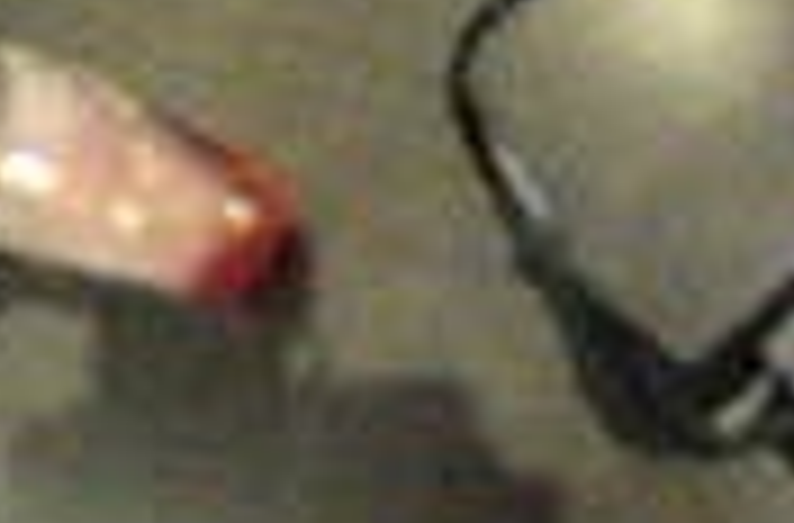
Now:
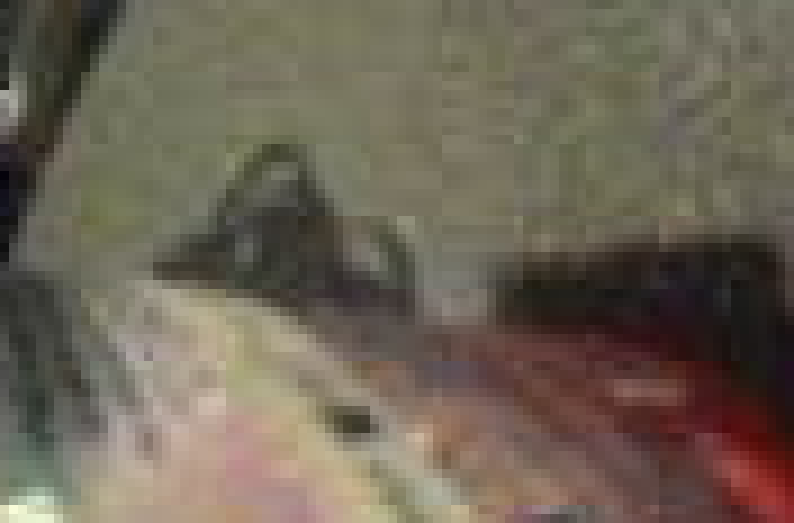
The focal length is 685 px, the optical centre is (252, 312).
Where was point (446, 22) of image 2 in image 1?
out of view
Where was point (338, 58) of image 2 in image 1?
out of view
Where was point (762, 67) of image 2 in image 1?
out of view
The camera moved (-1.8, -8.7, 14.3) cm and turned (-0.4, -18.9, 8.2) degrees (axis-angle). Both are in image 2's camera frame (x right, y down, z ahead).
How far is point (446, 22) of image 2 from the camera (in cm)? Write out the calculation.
In image 1: out of view, so can't triangulate
Depth by eye: about 14.4 cm
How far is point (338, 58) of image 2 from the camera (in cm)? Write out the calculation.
In image 1: out of view, so can't triangulate
Depth by eye: about 17.2 cm
